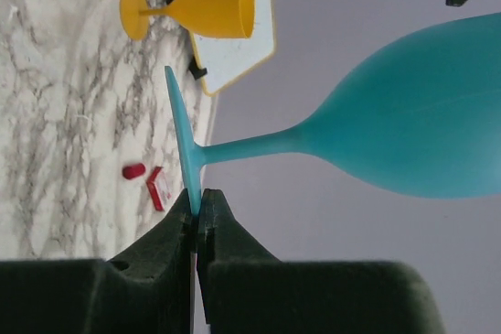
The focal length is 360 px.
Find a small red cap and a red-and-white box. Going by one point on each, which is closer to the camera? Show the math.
Small red cap: pixel (131, 171), depth: about 50.7 cm
Red-and-white box: pixel (157, 184), depth: about 58.1 cm
Depths: 50.7 < 58.1
Answer: small red cap
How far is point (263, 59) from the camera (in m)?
0.800
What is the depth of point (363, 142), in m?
0.139
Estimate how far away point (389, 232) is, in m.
0.687
